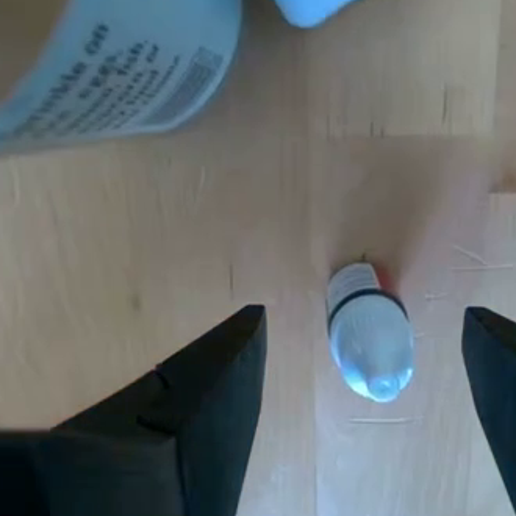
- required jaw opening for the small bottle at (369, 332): 18 mm
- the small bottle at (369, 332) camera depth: 104 mm
